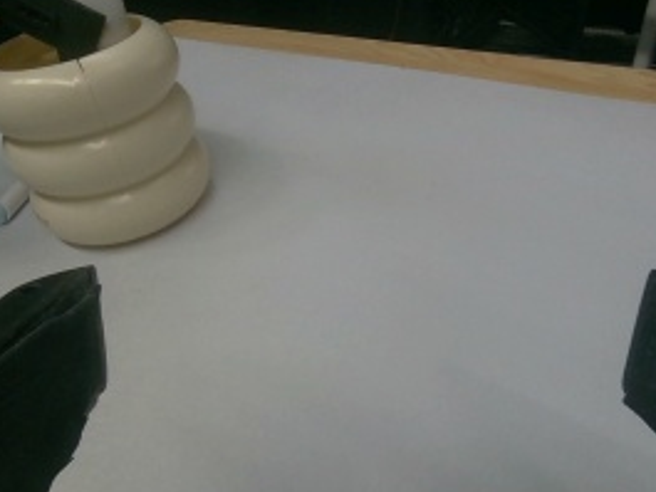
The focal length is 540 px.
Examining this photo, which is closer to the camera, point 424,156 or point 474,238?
point 474,238

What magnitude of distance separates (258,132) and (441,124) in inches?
4.91

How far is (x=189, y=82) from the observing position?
0.47 metres

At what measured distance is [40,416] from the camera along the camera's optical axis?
6.8 cm

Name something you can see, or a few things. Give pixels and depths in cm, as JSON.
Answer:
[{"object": "holder", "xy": [97, 149], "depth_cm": 25.3}, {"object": "small pale stick", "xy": [11, 203], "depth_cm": 32.5}]

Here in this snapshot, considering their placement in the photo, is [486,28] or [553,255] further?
[486,28]

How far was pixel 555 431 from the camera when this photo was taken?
0.18 metres

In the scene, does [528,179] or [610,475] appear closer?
[610,475]

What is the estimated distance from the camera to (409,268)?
254 millimetres

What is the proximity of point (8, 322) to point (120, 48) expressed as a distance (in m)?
0.21

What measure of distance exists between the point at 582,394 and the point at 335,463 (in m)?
0.09

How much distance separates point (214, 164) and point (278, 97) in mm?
97

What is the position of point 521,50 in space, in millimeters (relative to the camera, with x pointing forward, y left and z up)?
(1932, -678, 689)

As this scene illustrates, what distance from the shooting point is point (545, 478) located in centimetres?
17.1

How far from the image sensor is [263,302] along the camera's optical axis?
24.6 centimetres

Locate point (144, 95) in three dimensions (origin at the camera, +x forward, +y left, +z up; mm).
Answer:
(253, 87, 71)

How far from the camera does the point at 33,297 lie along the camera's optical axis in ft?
0.24

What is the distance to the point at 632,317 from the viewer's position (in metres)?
0.22
